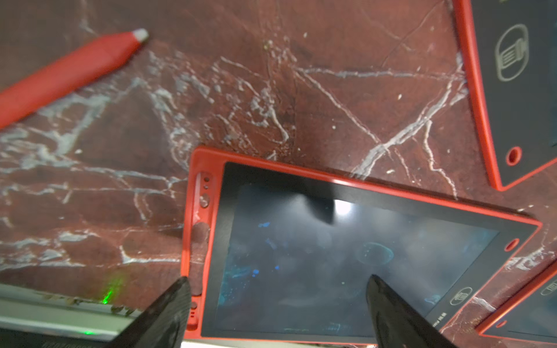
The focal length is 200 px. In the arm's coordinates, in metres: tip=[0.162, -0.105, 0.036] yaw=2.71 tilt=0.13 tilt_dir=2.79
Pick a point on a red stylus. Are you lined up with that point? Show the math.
Red stylus: pixel (69, 75)
Going straight down, the gripper lands at: (273, 246)
Error right in the picture ≈ -0.073 m
Error up in the picture ≈ 0.087 m
Picture right, in the arm's axes = (cos(yaw), sin(yaw)) = (cos(2.71), sin(2.71)) = (-0.908, 0.418)
Picture up, in the arm's axes = (-sin(yaw), cos(yaw)) = (-0.418, -0.908)
Move = error right × picture right + error up × picture up = -0.073 × (-0.908, 0.418) + 0.087 × (-0.418, -0.908) = (0.030, -0.110) m
Target = tip + move = (0.162, -0.105) + (0.030, -0.110) = (0.192, -0.215) m
Distance to move = √(0.030² + (-0.110)²) = 0.114 m
Lined up (within 0.02 m)? 0.114 ≥ 0.02, so no
